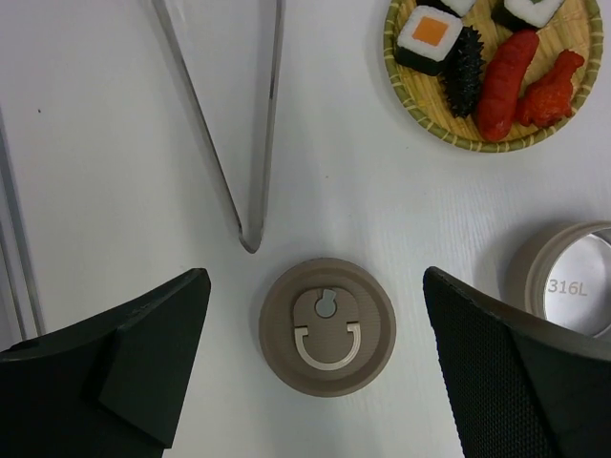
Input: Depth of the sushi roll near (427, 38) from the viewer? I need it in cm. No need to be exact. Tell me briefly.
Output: The estimated depth of the sushi roll near (427, 38) from the camera is 28 centimeters.
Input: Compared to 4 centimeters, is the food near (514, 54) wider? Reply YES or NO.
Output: NO
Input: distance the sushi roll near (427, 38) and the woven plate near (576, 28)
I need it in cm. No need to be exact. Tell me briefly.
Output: The sushi roll near (427, 38) and the woven plate near (576, 28) are 14 centimeters apart.
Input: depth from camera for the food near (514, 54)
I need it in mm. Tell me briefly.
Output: The depth of the food near (514, 54) is 286 millimeters.
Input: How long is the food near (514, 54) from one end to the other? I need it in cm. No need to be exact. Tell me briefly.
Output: The longest measurement of the food near (514, 54) is around 9 centimeters.
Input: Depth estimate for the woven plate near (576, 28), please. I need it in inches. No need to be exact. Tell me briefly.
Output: Relative to the camera, the woven plate near (576, 28) sits at a depth of 12 inches.
